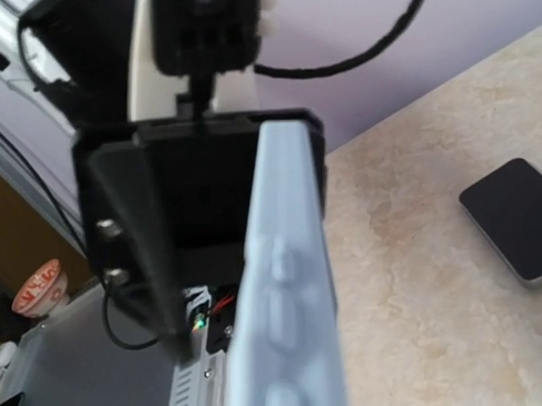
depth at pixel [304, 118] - 9 in
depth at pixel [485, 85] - 25 in
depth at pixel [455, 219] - 19 in
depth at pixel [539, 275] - 15 in
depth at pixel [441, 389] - 15 in
